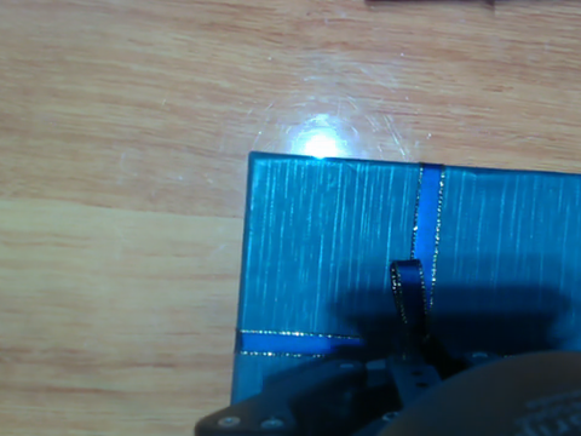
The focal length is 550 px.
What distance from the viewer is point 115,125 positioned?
314 mm

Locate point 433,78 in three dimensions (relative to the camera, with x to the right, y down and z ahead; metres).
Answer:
(0.080, -0.078, 0.301)

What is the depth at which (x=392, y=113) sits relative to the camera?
0.30 m

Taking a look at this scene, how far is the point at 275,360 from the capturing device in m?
0.22

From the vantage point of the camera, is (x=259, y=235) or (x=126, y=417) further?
(x=126, y=417)

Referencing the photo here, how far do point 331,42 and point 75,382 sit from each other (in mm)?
234

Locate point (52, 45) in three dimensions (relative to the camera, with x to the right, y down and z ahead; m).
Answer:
(-0.132, -0.096, 0.317)

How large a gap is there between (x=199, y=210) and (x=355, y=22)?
136 millimetres

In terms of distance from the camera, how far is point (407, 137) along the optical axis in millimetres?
301

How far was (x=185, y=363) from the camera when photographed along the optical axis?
0.31m

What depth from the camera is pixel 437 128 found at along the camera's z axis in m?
0.30

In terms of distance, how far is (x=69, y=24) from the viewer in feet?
1.04

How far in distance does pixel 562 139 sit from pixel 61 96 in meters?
0.28

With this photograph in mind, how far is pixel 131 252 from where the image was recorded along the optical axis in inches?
12.23

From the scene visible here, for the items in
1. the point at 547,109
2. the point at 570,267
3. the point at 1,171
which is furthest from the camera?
the point at 1,171

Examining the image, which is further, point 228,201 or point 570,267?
point 228,201

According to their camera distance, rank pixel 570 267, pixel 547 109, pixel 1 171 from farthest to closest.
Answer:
pixel 1 171 → pixel 547 109 → pixel 570 267

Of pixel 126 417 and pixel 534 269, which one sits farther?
pixel 126 417

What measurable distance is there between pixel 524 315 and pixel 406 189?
70 millimetres

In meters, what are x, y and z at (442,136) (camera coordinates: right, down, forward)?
(0.084, -0.046, 0.300)

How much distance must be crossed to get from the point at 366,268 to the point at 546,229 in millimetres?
76

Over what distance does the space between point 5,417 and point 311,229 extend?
0.697 ft

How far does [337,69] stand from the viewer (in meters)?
0.31
